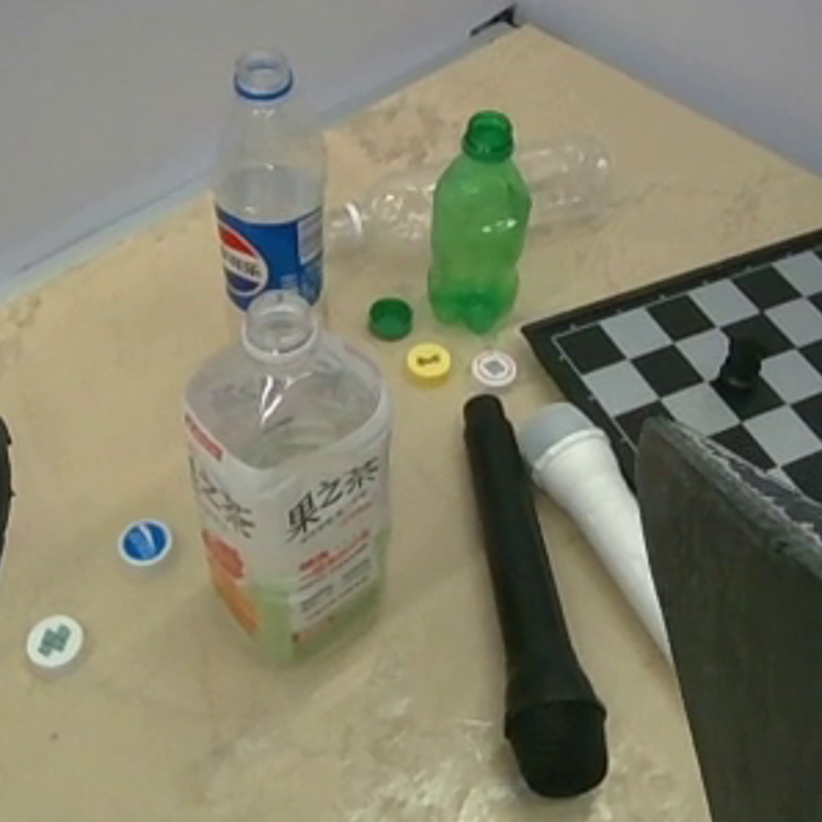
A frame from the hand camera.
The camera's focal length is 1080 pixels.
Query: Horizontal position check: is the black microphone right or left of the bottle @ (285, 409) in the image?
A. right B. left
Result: A
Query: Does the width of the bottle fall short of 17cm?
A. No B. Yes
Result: B
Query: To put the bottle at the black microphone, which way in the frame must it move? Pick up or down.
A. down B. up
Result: A
